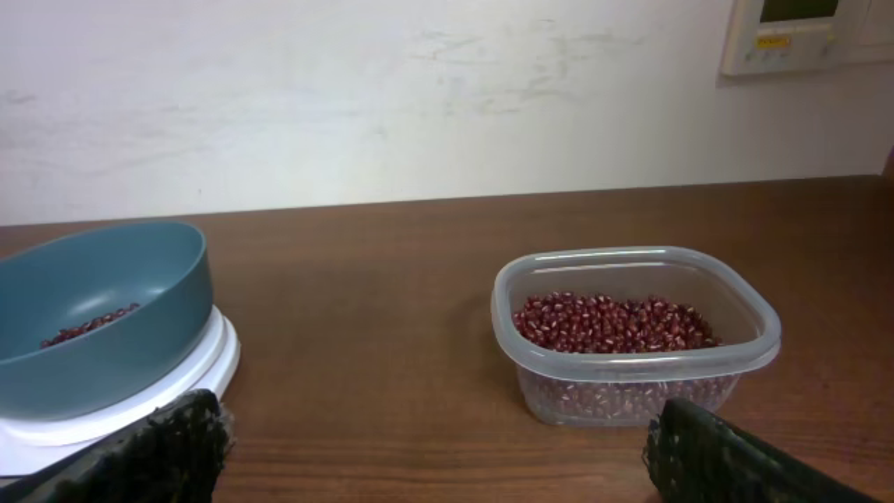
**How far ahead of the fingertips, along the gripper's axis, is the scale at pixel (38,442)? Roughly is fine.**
5 in.

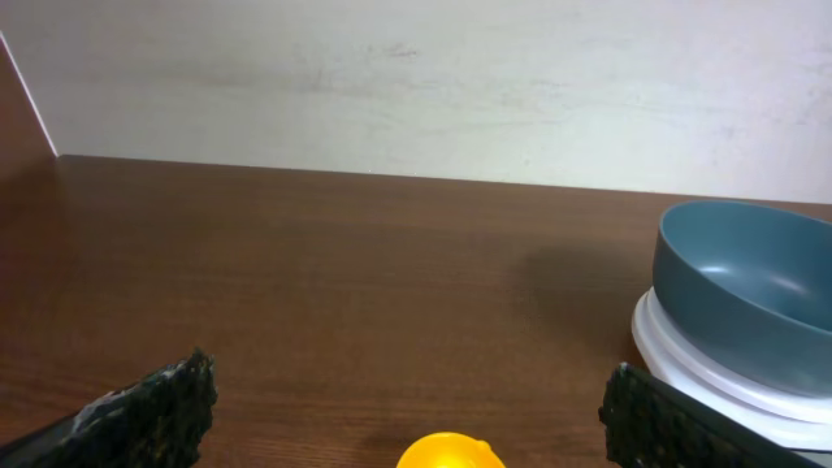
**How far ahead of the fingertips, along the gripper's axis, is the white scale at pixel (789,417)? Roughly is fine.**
4 in.

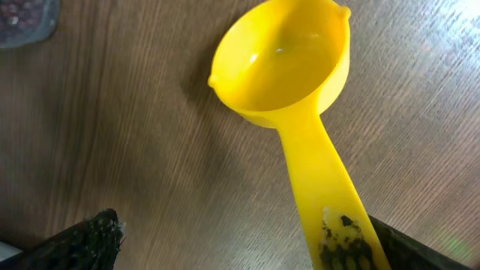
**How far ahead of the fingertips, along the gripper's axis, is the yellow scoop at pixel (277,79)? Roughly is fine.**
3 in.

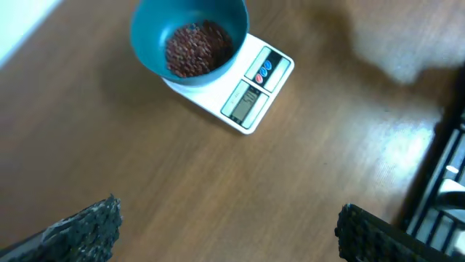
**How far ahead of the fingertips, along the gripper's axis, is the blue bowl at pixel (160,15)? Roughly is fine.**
14 in.

